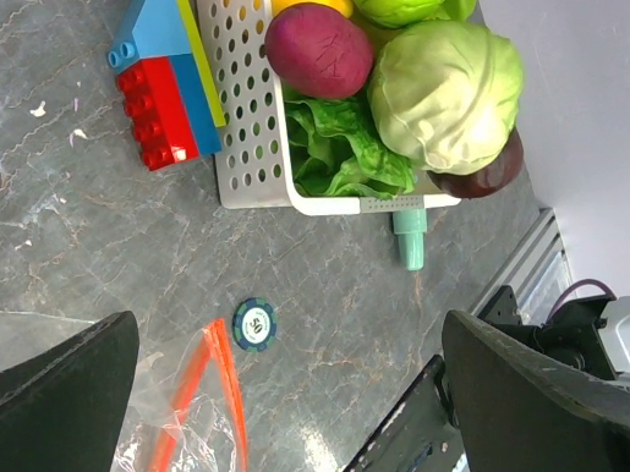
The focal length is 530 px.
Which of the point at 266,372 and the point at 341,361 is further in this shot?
the point at 341,361

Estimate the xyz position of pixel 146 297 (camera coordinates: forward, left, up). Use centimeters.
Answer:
(33.2, 10.8, -3.9)

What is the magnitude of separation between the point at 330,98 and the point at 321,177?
0.06 meters

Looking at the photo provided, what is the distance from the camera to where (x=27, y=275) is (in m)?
0.28

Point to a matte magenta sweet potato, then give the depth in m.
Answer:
[319, 50], 0.280 m

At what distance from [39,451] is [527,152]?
0.82 meters

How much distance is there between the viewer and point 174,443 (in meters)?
0.33

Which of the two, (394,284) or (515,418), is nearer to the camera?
(515,418)

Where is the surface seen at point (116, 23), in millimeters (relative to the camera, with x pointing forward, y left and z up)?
(335, 126, 135)

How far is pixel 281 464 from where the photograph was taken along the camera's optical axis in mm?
399

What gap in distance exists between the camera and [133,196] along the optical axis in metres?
0.33

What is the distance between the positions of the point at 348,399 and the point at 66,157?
0.30 metres

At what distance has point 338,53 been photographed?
28.8 cm

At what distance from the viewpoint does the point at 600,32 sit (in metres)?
0.68

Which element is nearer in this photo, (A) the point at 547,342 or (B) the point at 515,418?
(B) the point at 515,418

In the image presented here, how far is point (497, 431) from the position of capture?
0.360 feet

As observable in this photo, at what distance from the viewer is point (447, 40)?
31.1 centimetres

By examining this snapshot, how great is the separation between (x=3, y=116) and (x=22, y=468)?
0.26 metres
